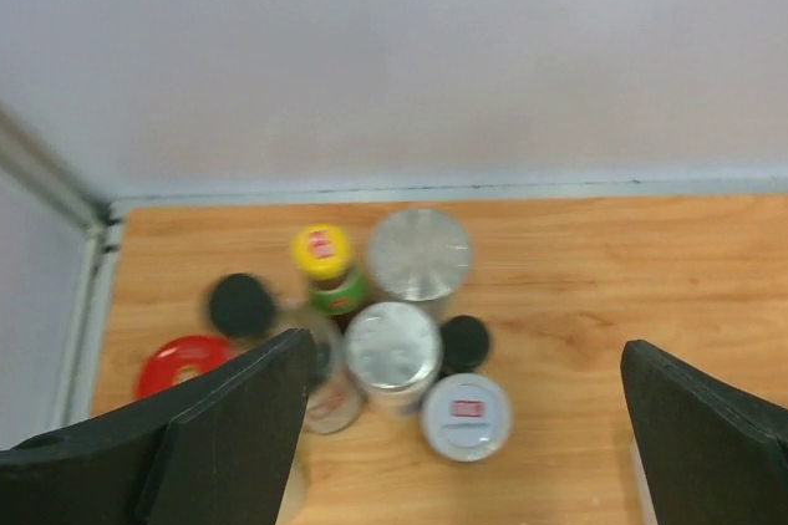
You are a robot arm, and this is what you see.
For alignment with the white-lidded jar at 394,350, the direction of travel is left.
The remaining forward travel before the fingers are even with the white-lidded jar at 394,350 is 0.10 m.
